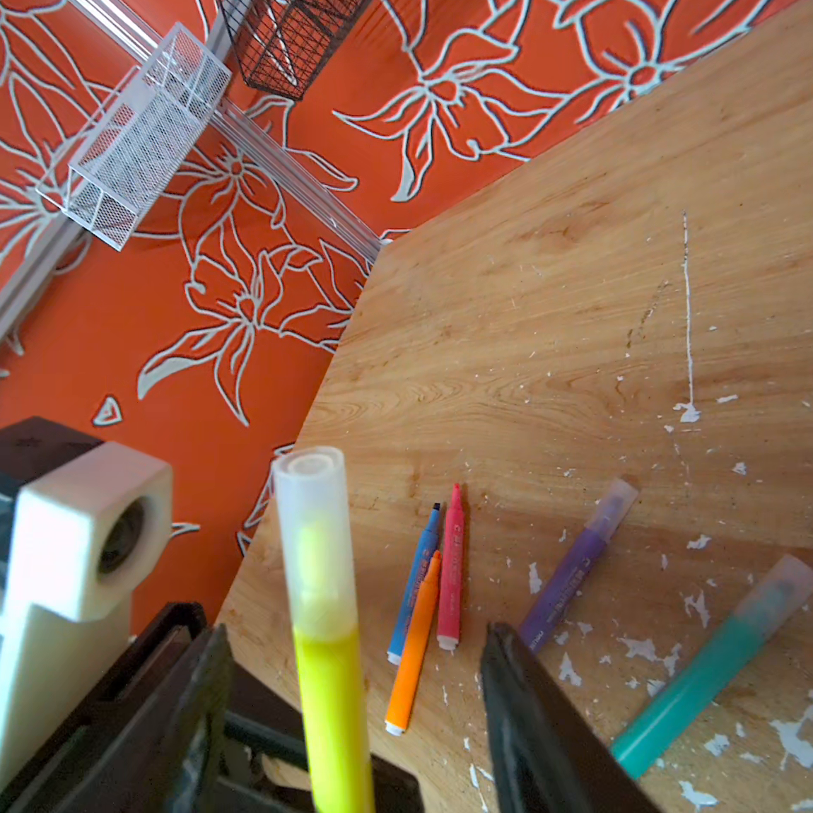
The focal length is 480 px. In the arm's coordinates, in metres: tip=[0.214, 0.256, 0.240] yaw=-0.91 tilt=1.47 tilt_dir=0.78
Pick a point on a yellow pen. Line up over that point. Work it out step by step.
Yellow pen: at (309, 471)
Where the gripper would land: below the image
Error right in the image ≈ 0.012 m
Error up in the image ≈ 0.022 m
Image right, in the arm's axes = (cos(yaw), sin(yaw)) = (cos(-0.91), sin(-0.91)) = (0.614, -0.790)
Image up, in the arm's axes = (-sin(yaw), cos(yaw)) = (0.790, 0.614)
Move = error right × image right + error up × image up = 0.012 × (0.614, -0.790) + 0.022 × (0.790, 0.614) = (0.025, 0.004) m
Goal = tip + move = (0.214, 0.256) + (0.025, 0.004) = (0.239, 0.260) m
Distance to move = √(0.025² + 0.004²) = 0.025 m
Lined up before the move (within 0.02 m)? 0.025 ≥ 0.02, so no
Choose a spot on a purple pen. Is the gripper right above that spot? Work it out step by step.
Purple pen: at (592, 539)
Where the gripper would land: below the image
Error right in the image ≈ -0.022 m
Error up in the image ≈ 0.134 m
Image right, in the arm's axes = (cos(yaw), sin(yaw)) = (cos(-0.91), sin(-0.91)) = (0.614, -0.790)
Image up, in the arm's axes = (-sin(yaw), cos(yaw)) = (0.790, 0.614)
Move = error right × image right + error up × image up = -0.022 × (0.614, -0.790) + 0.134 × (0.790, 0.614) = (0.092, 0.100) m
Goal = tip + move = (0.214, 0.256) + (0.092, 0.100) = (0.306, 0.356) m
Distance to move = √(0.092² + 0.100²) = 0.136 m
Lined up (within 0.02 m)? 0.136 ≥ 0.02, so no
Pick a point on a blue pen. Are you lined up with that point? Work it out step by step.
Blue pen: at (426, 548)
Where the gripper would land: below the image
Error right in the image ≈ -0.152 m
Error up in the image ≈ 0.198 m
Image right, in the arm's axes = (cos(yaw), sin(yaw)) = (cos(-0.91), sin(-0.91)) = (0.614, -0.790)
Image up, in the arm's axes = (-sin(yaw), cos(yaw)) = (0.790, 0.614)
Move = error right × image right + error up × image up = -0.152 × (0.614, -0.790) + 0.198 × (0.790, 0.614) = (0.063, 0.242) m
Goal = tip + move = (0.214, 0.256) + (0.063, 0.242) = (0.277, 0.498) m
Distance to move = √(0.063² + 0.242²) = 0.250 m
Lined up (within 0.02 m)? 0.250 ≥ 0.02, so no
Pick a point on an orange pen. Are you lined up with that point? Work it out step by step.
Orange pen: at (422, 618)
Where the gripper would land: below the image
Error right in the image ≈ -0.167 m
Error up in the image ≈ 0.147 m
Image right, in the arm's axes = (cos(yaw), sin(yaw)) = (cos(-0.91), sin(-0.91)) = (0.614, -0.790)
Image up, in the arm's axes = (-sin(yaw), cos(yaw)) = (0.790, 0.614)
Move = error right × image right + error up × image up = -0.167 × (0.614, -0.790) + 0.147 × (0.790, 0.614) = (0.014, 0.222) m
Goal = tip + move = (0.214, 0.256) + (0.014, 0.222) = (0.228, 0.478) m
Distance to move = √(0.014² + 0.222²) = 0.222 m
Lined up (within 0.02 m)? 0.222 ≥ 0.02, so no
